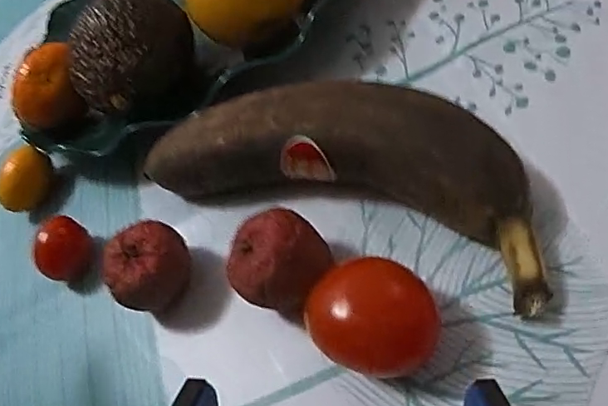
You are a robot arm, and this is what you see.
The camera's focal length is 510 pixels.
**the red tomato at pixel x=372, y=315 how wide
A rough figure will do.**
0.04 m.

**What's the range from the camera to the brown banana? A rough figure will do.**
0.14 m.

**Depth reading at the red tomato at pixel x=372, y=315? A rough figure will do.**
0.13 m.

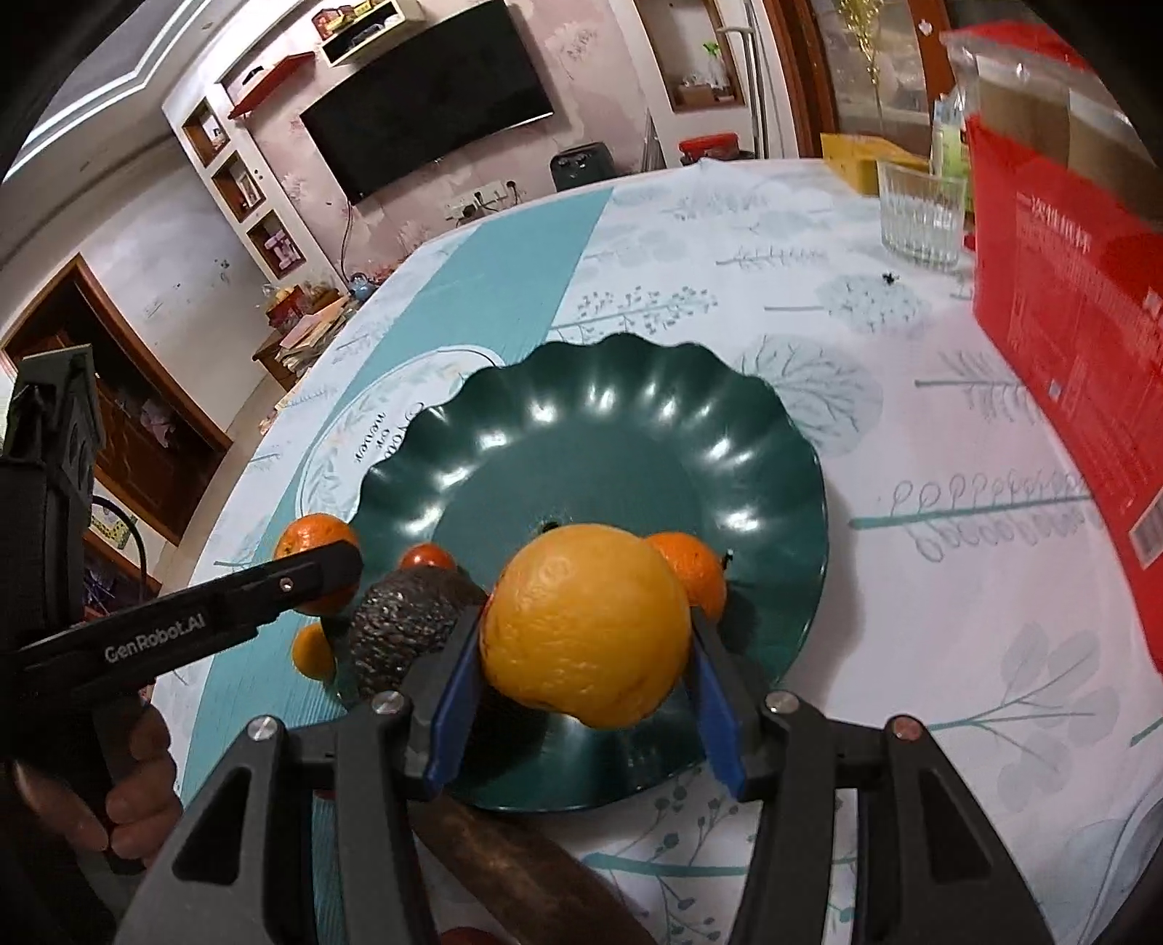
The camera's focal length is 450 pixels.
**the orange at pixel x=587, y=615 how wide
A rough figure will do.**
0.05 m.

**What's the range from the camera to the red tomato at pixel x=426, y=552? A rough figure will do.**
0.19 m.

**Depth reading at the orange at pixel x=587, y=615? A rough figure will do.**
0.09 m.

